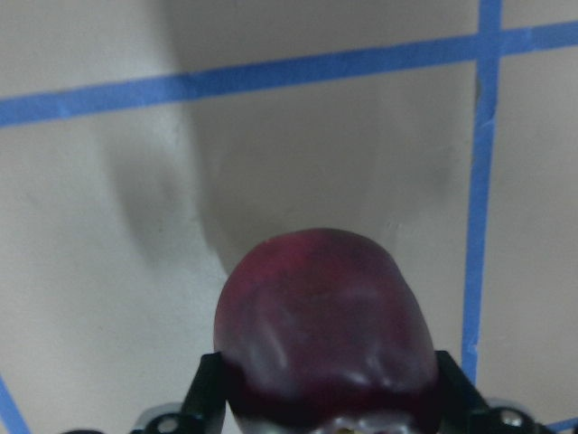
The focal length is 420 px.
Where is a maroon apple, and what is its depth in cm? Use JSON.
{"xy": [323, 341], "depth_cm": 12.4}
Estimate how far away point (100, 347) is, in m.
0.194
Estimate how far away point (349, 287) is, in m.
0.132
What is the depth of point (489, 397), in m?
0.250
